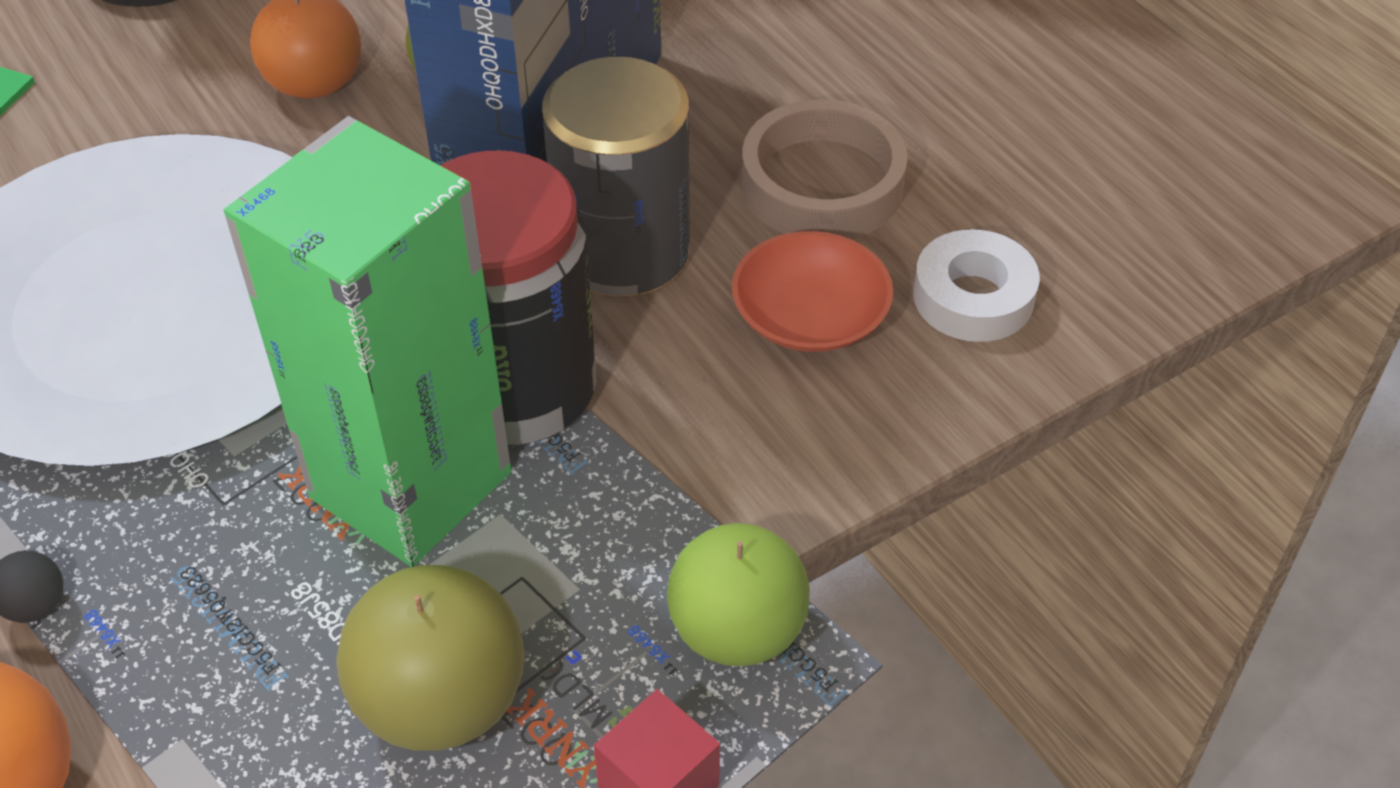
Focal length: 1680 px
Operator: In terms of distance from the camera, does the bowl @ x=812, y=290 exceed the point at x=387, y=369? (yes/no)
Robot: Yes
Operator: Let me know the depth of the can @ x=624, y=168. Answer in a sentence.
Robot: The estimated depth of the can @ x=624, y=168 from the camera is 83.4 cm.
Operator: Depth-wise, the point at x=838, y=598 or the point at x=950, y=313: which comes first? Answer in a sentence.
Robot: Between the point at x=950, y=313 and the point at x=838, y=598, the nearer to the camera turns out to be the point at x=950, y=313.
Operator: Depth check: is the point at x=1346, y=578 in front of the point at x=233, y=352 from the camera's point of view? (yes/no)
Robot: No
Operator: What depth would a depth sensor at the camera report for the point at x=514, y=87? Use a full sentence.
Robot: The camera's distance to the point at x=514, y=87 comes out to 82.9 cm.
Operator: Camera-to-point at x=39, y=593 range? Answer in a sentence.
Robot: The z-distance from the camera to the point at x=39, y=593 is 75.5 cm.
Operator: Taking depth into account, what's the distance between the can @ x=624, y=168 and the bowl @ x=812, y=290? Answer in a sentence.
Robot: The distance separating the can @ x=624, y=168 and the bowl @ x=812, y=290 is roughly 13.4 cm.
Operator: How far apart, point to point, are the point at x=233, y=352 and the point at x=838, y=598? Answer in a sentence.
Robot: The distance separating the point at x=233, y=352 and the point at x=838, y=598 is roughly 102.3 cm.
